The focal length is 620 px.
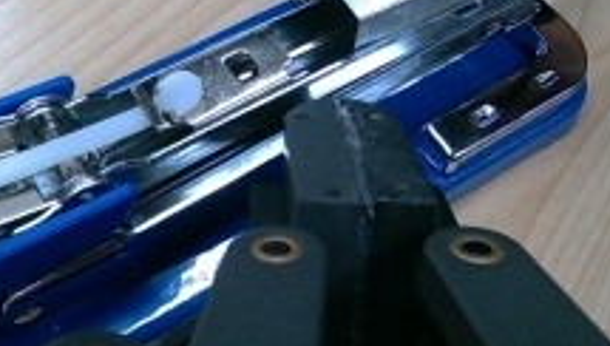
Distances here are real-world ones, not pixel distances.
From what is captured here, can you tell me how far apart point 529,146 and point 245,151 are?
0.202 feet

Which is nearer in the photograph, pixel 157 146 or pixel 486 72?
pixel 157 146

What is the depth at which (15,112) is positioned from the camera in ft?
0.30

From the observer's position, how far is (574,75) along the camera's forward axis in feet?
0.42

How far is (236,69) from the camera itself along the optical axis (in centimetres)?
10.1

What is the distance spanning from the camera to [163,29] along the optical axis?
0.477 ft

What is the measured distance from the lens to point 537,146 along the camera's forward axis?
0.432 ft

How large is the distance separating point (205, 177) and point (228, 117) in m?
0.01

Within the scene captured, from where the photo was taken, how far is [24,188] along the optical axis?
0.09 metres

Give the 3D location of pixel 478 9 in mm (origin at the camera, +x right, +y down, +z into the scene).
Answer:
(34, -32, 122)

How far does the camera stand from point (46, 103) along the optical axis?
92 mm

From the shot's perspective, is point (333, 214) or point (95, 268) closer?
point (333, 214)

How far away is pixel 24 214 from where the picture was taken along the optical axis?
0.273ft

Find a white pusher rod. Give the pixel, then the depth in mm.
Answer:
(29, 151), 88 mm

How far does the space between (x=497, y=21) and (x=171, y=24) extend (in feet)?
0.24

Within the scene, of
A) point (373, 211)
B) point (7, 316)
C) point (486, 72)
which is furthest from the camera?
point (486, 72)

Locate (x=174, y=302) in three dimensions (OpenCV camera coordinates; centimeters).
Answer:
(-2.1, 2.1, 9.9)

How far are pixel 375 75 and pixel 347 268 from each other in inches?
2.07
